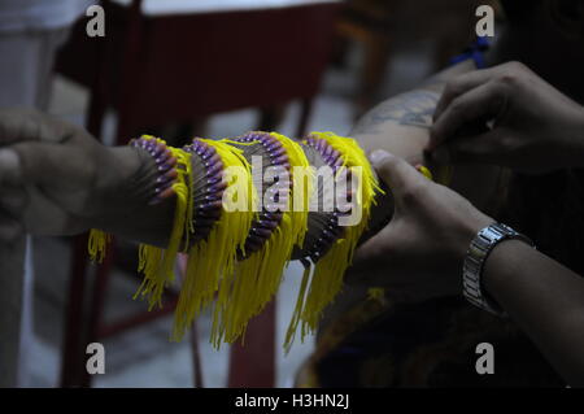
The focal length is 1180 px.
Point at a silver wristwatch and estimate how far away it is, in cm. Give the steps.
Location: (479, 260)
Opposite edges: (473, 304), (497, 223)
Apparent span = √((497 - 473)² + (304 - 223)²) = 84 px
Physical span ≈ 6.3 cm
Depth = focal length × physical span / apparent span = 1180 × 6.3 / 84 = 88.5 cm
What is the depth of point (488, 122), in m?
1.019
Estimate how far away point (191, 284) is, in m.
0.885
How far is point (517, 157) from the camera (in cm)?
97.8
